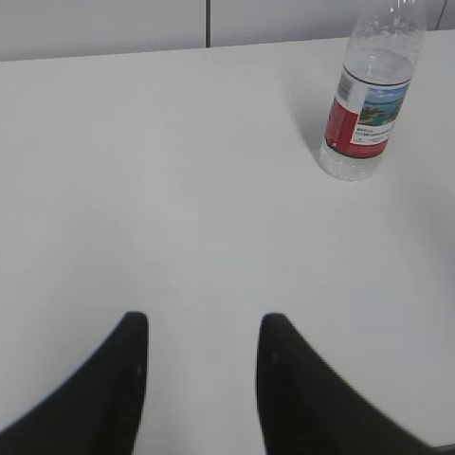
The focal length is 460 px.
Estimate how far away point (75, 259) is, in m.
0.43
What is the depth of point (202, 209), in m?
0.47
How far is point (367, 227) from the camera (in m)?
0.46
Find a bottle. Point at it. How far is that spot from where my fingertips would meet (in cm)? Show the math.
Where the fingertips would meet: pixel (208, 349), depth ≈ 12.0 cm
Bottle: pixel (386, 42), depth ≈ 40.1 cm
Forward = object depth − fingertip depth = 40.1 − 12.0 = 28.1 cm
Right of the fingertips ≈ 15.8 cm
Down from the fingertips ≈ -18.0 cm
Straight-line distance = √(forward² + right² + down²) = √(28.1² + 15.8² + (-18.0)²) = 36.9 cm
